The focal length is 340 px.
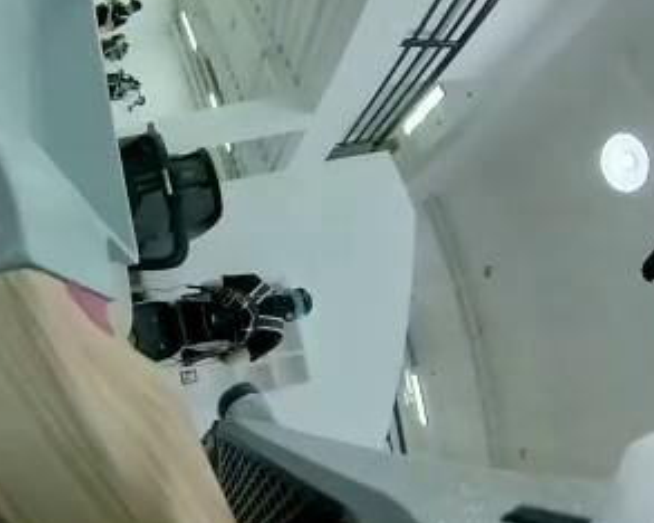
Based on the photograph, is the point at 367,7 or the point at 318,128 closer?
the point at 367,7

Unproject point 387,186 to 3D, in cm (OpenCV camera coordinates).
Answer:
(74.1, -88.2, 426.6)

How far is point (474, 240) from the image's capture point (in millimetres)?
5897

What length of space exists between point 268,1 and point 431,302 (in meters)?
5.473

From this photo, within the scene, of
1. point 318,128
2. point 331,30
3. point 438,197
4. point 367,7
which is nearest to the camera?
point 367,7

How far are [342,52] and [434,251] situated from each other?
15.930ft

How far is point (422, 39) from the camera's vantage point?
8.809 ft

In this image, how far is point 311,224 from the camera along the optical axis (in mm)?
3751

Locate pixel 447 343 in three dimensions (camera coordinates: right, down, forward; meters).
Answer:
(2.209, 1.422, 6.407)

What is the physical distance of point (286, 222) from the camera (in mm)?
3630

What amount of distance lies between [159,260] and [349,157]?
3.415 metres

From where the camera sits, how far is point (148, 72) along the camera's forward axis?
14.480 feet

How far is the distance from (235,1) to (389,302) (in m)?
4.198

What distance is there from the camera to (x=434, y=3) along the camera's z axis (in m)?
2.329

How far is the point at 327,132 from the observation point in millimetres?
3263

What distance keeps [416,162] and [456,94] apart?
132.7cm

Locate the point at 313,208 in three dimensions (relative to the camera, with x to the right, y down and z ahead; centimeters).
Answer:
(-13.1, -57.1, 379.2)

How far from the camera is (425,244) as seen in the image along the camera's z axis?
6.559 m

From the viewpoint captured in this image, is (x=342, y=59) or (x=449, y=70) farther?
(x=449, y=70)

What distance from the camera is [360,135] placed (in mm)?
4060

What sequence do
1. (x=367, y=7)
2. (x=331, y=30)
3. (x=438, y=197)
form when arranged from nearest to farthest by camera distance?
(x=367, y=7)
(x=331, y=30)
(x=438, y=197)

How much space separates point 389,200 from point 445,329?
324.0 centimetres
